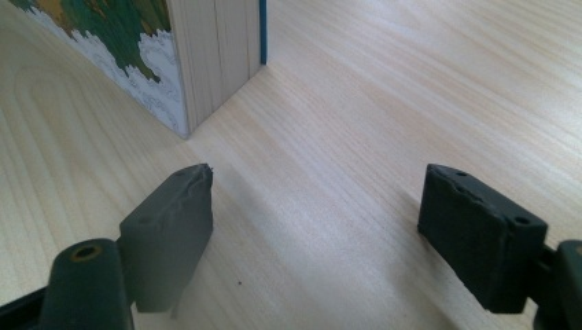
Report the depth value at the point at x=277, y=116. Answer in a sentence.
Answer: Looking through the camera, the point at x=277, y=116 is about 0.129 meters away.
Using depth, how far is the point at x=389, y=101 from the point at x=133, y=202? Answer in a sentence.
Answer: The direct distance between the point at x=389, y=101 and the point at x=133, y=202 works out to 0.112 meters.
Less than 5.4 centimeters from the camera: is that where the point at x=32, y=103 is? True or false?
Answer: False
